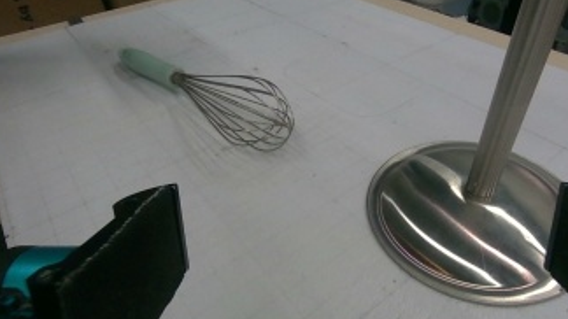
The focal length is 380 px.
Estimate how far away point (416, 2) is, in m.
2.443
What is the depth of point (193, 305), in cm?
21.5
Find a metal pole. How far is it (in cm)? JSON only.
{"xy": [489, 160], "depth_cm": 23.3}
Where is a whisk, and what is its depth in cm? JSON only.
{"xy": [241, 100], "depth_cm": 37.8}
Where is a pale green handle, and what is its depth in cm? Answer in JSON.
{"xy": [153, 67], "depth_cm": 39.8}
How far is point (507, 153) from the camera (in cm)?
22.7
